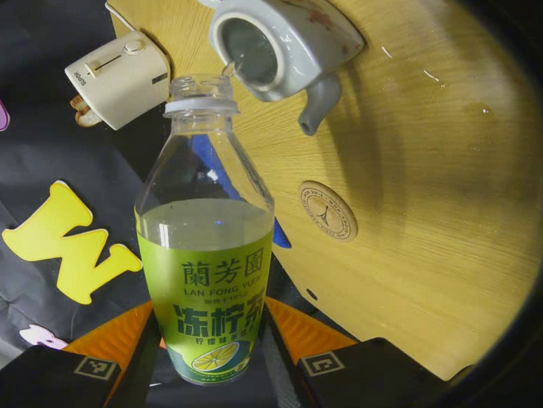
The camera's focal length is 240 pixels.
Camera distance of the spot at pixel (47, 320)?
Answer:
0.435 m.
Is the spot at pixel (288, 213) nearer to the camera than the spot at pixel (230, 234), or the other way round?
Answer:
The spot at pixel (230, 234).
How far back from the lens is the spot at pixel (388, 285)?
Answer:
0.295 m.
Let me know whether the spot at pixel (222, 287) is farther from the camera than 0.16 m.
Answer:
No.
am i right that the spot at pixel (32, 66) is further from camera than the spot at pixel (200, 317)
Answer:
Yes.
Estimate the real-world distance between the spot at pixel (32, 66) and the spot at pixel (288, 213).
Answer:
0.757 m.
